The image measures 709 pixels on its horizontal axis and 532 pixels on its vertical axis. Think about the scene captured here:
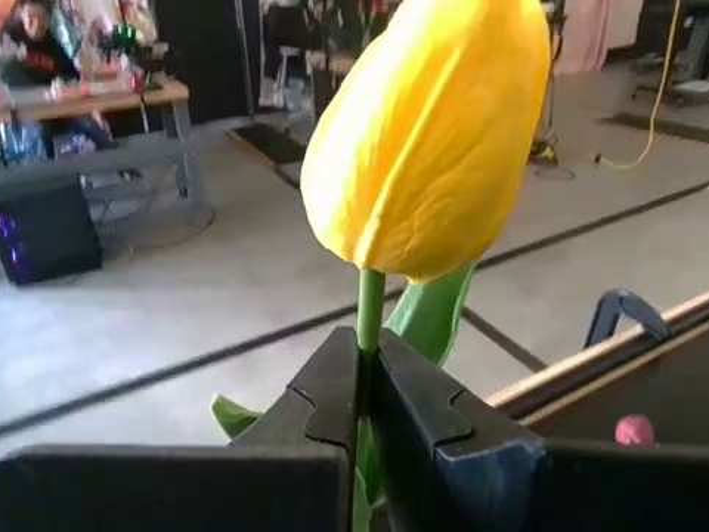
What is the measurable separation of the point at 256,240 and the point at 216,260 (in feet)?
1.028

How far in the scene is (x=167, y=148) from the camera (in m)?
2.772

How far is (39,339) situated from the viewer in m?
2.072

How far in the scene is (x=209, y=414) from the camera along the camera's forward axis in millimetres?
1689

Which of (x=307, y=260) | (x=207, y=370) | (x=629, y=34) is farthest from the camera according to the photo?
(x=629, y=34)

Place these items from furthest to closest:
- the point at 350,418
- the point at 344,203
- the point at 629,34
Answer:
the point at 629,34
the point at 344,203
the point at 350,418

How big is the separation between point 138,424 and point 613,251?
8.297 feet

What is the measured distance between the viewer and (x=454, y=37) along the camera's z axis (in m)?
0.082

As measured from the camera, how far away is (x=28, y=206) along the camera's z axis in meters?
2.315

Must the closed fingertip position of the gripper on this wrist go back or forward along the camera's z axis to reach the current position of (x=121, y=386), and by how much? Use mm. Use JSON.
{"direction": "forward", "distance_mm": 1708}

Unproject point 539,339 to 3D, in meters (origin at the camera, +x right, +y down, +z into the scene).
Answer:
(0.777, 0.309, 2.069)

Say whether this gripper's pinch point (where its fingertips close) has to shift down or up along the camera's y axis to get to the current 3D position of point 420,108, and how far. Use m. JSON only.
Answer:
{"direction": "up", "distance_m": 0.047}

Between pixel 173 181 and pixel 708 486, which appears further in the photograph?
pixel 173 181

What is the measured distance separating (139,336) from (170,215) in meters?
1.351

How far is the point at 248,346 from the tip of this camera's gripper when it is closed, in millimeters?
1990

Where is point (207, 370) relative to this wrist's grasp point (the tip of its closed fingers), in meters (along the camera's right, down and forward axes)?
(-0.597, 0.401, 1.782)

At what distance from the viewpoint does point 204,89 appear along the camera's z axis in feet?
15.775

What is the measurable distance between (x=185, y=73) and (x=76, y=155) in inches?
96.30

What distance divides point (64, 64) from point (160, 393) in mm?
2028

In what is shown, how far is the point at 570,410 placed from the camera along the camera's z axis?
563mm

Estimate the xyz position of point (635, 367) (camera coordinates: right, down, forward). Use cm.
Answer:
(35.3, 12.8, 62.3)

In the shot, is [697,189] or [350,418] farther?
[697,189]

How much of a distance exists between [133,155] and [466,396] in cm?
298.9

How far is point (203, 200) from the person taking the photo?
3.139 m

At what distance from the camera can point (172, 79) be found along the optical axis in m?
2.805

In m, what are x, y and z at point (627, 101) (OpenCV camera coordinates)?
(3.053, -1.852, 5.584)

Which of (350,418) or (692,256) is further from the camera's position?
(692,256)
